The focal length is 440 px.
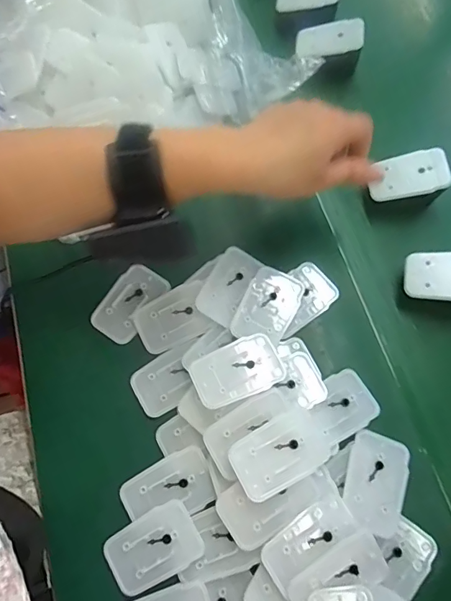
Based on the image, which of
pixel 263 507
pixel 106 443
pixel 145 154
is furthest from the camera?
pixel 106 443

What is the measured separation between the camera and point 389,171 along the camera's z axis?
409 mm

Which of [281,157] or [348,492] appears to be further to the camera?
[348,492]

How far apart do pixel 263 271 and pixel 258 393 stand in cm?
11.0

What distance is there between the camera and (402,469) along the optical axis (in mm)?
339

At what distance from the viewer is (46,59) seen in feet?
1.39

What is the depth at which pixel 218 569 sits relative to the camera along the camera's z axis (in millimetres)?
317

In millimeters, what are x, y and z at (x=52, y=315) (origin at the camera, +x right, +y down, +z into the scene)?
(-159, 14, 407)

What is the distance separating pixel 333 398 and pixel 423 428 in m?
0.44

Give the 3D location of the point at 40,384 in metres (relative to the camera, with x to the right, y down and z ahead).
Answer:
(-0.175, 0.079, 0.418)

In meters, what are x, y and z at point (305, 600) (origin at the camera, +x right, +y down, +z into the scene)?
(0.053, 0.198, 0.293)

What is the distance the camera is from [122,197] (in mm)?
295

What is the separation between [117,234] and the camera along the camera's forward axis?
30.9 centimetres

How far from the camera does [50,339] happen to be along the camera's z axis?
414 millimetres

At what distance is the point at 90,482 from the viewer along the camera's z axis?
0.42 m

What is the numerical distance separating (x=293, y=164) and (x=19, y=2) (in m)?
0.32

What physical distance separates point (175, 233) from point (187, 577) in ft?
0.80

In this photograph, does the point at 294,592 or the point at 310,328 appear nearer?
the point at 294,592

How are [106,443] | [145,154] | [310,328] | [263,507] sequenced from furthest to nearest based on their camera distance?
[106,443], [310,328], [263,507], [145,154]

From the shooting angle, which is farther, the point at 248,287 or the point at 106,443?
the point at 106,443

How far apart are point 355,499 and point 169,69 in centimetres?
41.5

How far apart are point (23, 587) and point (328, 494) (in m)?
0.20

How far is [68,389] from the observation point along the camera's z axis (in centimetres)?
42.8
